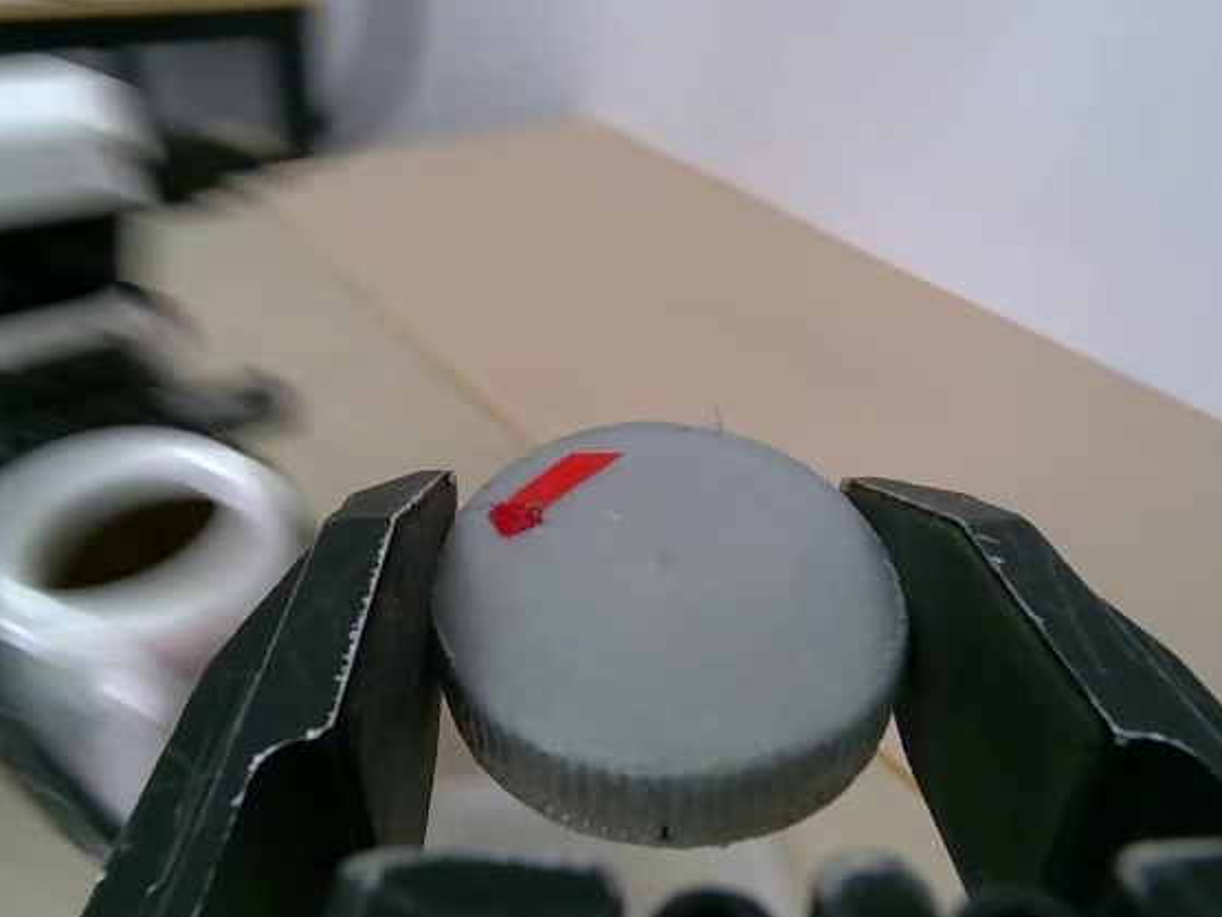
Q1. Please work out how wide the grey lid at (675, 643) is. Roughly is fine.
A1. I'd estimate 0.04 metres.

